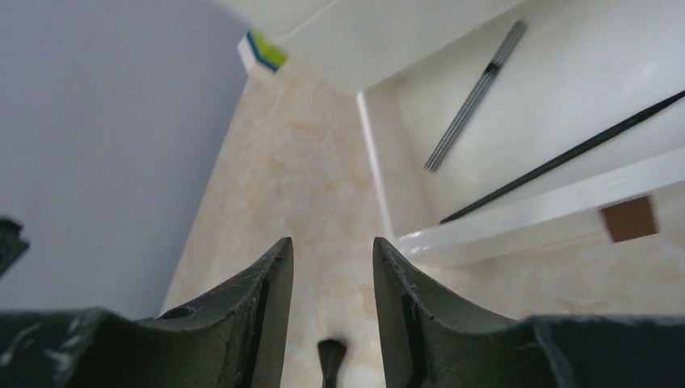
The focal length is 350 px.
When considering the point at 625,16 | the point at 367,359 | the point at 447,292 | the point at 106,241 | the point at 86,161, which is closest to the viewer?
the point at 447,292

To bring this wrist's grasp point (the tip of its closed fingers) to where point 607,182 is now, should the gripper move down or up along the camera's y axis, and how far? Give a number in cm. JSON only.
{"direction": "up", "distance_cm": 2.7}

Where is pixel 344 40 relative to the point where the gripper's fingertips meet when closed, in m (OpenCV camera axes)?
(0.005, -0.115, 0.063)

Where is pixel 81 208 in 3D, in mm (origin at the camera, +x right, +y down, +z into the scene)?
(-344, 16, 454)

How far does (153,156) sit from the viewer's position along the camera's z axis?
50.1cm

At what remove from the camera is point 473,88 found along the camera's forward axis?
0.273 m

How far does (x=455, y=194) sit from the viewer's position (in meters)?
0.277

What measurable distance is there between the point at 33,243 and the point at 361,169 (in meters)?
0.420

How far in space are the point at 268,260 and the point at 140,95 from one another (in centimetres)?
46.1

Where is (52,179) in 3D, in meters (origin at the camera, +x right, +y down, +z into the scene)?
(-0.356, -0.021, 0.423)

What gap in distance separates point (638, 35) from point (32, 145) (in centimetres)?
57.9

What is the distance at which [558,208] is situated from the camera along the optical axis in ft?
0.544

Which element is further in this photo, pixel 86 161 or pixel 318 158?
pixel 86 161

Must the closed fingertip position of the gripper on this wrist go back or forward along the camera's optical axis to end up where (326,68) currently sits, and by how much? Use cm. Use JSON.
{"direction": "forward", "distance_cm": 8.5}

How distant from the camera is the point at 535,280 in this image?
0.755 feet

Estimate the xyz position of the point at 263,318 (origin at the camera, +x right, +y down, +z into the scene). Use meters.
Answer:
(-0.019, 0.030, 0.085)

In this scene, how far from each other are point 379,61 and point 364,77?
0.018m

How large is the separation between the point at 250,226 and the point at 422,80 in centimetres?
25.7

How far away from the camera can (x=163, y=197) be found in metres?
0.529

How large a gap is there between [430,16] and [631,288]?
196 mm

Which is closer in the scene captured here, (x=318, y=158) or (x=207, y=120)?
(x=318, y=158)

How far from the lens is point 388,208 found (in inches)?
8.85

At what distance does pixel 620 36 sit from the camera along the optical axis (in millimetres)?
224

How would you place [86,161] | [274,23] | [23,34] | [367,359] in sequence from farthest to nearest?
[86,161], [23,34], [367,359], [274,23]

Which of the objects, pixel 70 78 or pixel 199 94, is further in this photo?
pixel 199 94

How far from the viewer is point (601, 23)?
23.2 cm

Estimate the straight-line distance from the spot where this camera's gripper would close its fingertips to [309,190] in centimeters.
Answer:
23.2
